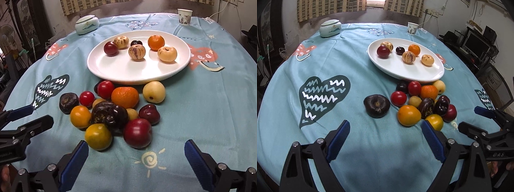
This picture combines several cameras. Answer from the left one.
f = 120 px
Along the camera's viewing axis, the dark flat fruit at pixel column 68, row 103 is 212 mm out.
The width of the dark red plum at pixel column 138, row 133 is 38 mm.
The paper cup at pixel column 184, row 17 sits 418 mm from the camera.
